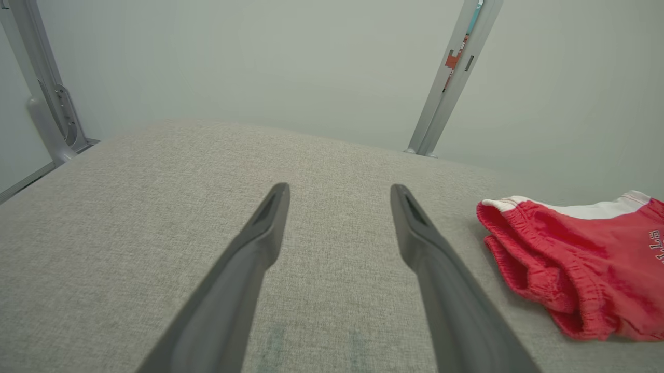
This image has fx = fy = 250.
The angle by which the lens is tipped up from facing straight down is 53°.
